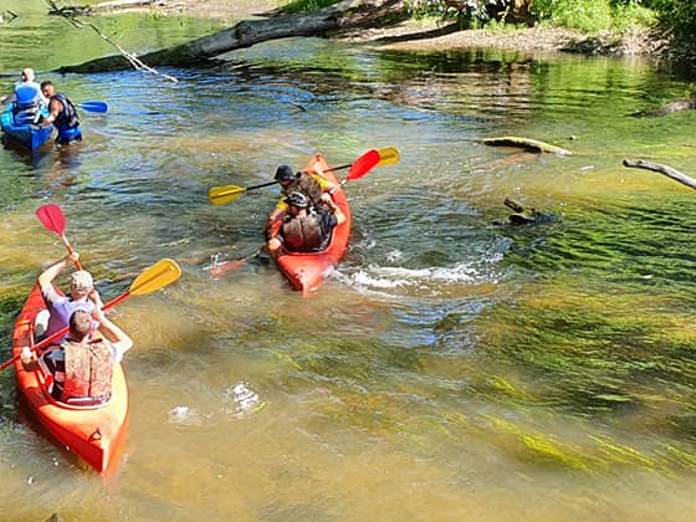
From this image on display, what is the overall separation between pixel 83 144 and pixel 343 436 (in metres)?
8.28

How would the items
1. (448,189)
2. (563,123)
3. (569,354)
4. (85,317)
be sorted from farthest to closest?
(563,123), (448,189), (569,354), (85,317)

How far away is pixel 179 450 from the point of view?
19.8 feet

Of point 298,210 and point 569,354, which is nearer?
point 569,354

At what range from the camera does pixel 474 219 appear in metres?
10.3

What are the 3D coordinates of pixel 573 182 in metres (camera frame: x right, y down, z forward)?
(2.41, -0.86, 11.56)

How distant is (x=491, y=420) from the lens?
645cm

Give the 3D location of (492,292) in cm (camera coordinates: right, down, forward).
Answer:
(113, 25, 846)

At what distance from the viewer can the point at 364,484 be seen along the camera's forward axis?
5.78m

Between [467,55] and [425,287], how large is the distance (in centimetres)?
1211

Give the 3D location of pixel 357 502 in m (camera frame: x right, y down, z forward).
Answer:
(0.04, 1.28, 5.60)

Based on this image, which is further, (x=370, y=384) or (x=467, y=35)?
(x=467, y=35)

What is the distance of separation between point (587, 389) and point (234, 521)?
2593mm

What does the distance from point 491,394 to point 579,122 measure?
27.3ft

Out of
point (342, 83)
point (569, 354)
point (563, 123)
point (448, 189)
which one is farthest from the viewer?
point (342, 83)

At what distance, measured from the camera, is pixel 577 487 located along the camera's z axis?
5.76 m

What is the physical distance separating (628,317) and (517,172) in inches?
166

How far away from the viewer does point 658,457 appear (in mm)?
6060

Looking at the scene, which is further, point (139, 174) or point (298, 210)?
point (139, 174)

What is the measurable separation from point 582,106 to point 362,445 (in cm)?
1032

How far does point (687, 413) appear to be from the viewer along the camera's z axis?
657 centimetres

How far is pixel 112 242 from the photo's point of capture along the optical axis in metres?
9.59

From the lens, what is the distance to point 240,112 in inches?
596
